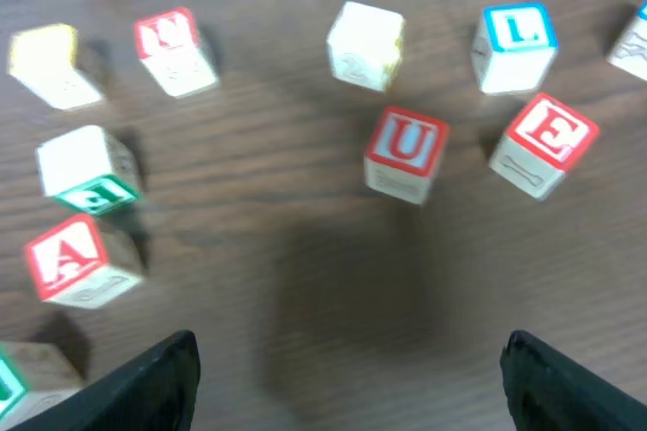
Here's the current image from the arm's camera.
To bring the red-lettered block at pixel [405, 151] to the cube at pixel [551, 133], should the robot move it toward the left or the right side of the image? right
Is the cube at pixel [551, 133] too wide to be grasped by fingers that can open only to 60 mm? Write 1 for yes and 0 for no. 0
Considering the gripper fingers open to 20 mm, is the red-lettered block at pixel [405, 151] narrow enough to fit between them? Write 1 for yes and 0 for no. 0
